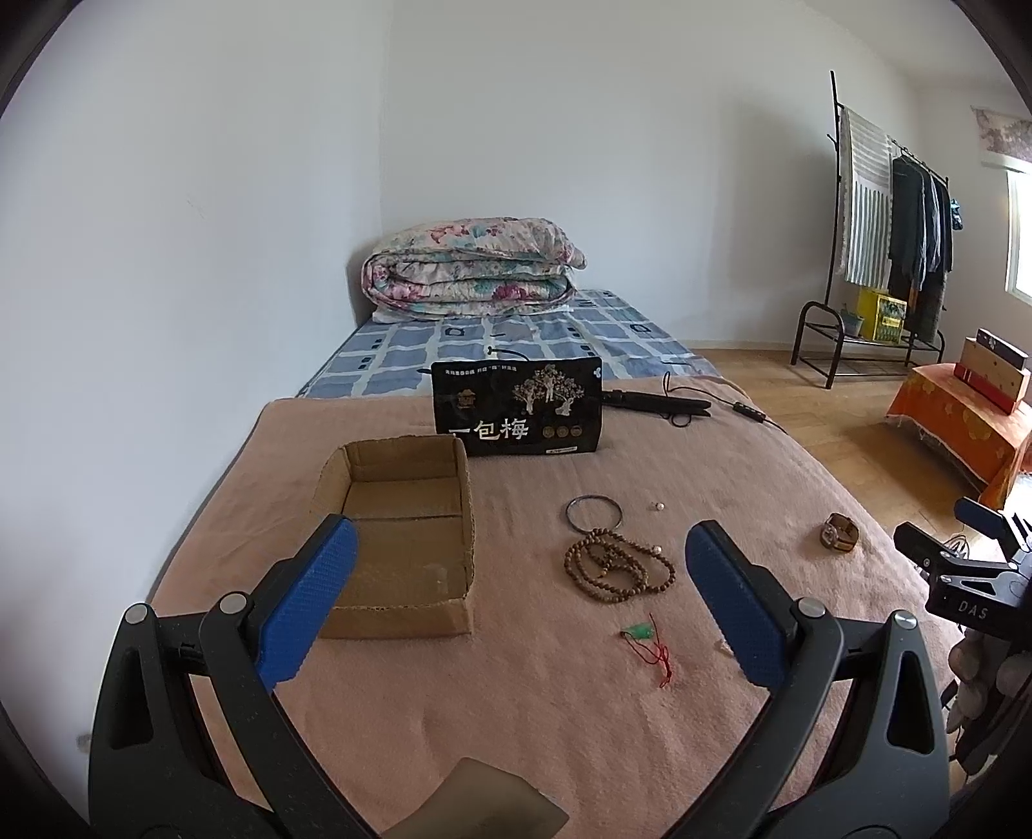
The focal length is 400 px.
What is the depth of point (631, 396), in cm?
69.7
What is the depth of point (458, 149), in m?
1.447
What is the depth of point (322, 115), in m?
0.791
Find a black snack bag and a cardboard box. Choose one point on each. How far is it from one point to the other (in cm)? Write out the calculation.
Black snack bag: at (500, 406), depth ≈ 55.1 cm
Cardboard box: at (403, 490), depth ≈ 49.8 cm
Offset in the image plane ≈ 16.7 cm
Depth offset = 55.1 − 49.8 = 5.3 cm
Total distance = √(offset in the image plane² + depth offset²) = √(16.7² + 5.3²) = 17.5 cm
